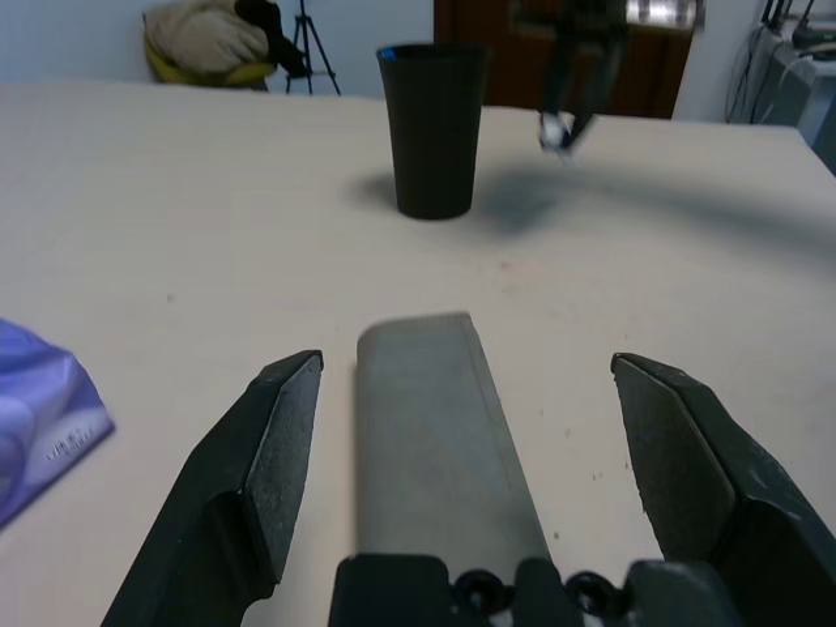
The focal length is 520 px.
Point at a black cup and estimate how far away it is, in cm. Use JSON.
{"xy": [434, 84], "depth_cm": 32.6}
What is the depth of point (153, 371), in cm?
25.6
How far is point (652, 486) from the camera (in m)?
0.099
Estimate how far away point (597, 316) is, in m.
0.287
